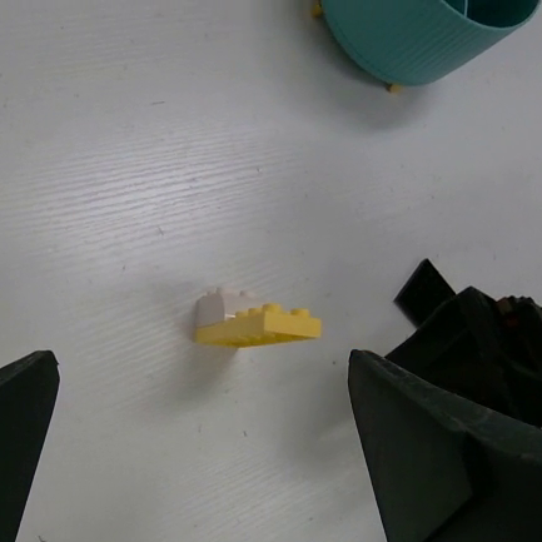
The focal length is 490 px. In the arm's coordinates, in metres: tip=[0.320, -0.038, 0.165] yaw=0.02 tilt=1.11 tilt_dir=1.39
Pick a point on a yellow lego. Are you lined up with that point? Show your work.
Yellow lego: at (260, 326)
Where the gripper would land, going straight down: (113, 379)
Offset right in the picture ≈ 0.053 m
Offset up in the picture ≈ 0.022 m
Picture right, in the arm's axes = (cos(yaw), sin(yaw)) = (cos(0.02), sin(0.02)) = (1.000, 0.020)
Picture up, in the arm's axes = (-sin(yaw), cos(yaw)) = (-0.020, 1.000)
Move = offset right × picture right + offset up × picture up = 0.053 × (1.000, 0.020) + 0.022 × (-0.020, 1.000) = (0.053, 0.023) m
Target = tip + move = (0.320, -0.038) + (0.053, 0.023) = (0.373, -0.015) m
Length of the move = √(0.053² + 0.023²) = 0.058 m
Lined up (within 0.02 m)? 0.058 ≥ 0.02, so no
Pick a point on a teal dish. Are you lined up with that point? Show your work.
Teal dish: at (408, 43)
Where the gripper would land, going straight down: (113, 379)
Offset right in the picture ≈ 0.185 m
Offset up in the picture ≈ 0.230 m
Picture right, in the arm's axes = (cos(yaw), sin(yaw)) = (cos(0.02), sin(0.02)) = (1.000, 0.020)
Picture up, in the arm's axes = (-sin(yaw), cos(yaw)) = (-0.020, 1.000)
Move = offset right × picture right + offset up × picture up = 0.185 × (1.000, 0.020) + 0.230 × (-0.020, 1.000) = (0.180, 0.234) m
Target = tip + move = (0.320, -0.038) + (0.180, 0.234) = (0.500, 0.196) m
Length of the move = √(0.180² + 0.234²) = 0.295 m
Lined up (within 0.02 m)? 0.295 ≥ 0.02, so no
